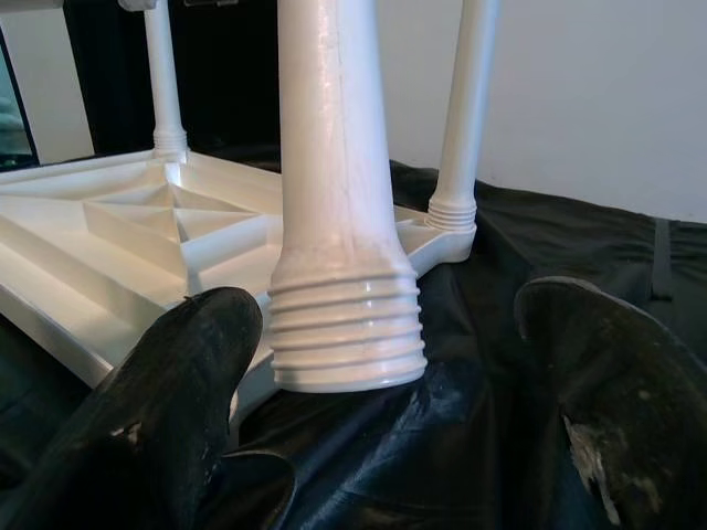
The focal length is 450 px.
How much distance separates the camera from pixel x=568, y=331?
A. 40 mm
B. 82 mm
B
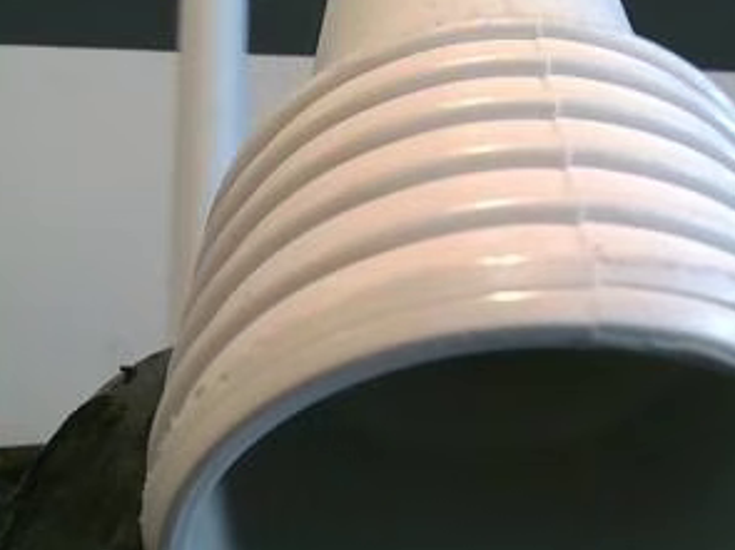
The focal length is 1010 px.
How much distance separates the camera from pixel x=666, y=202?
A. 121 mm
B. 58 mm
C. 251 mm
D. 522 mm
B
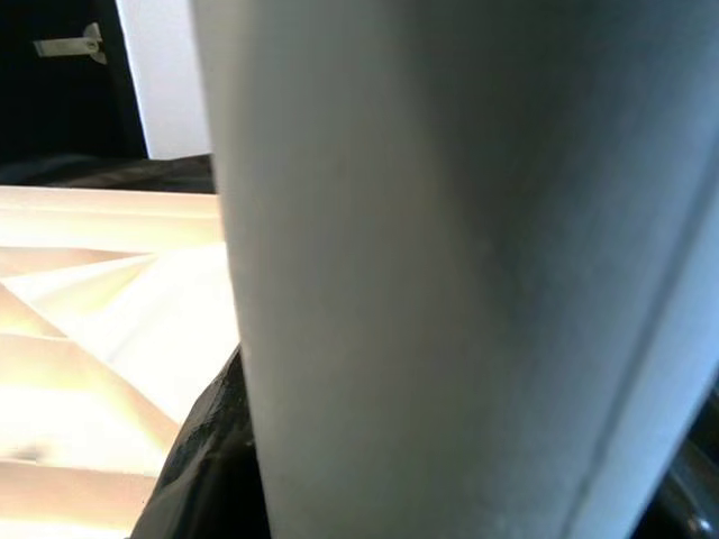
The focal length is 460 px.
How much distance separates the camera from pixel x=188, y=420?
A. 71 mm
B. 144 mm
A
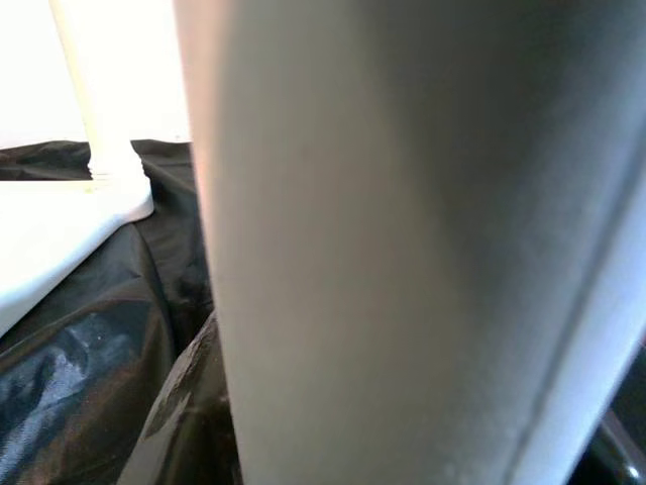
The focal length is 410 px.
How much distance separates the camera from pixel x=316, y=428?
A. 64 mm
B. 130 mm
A
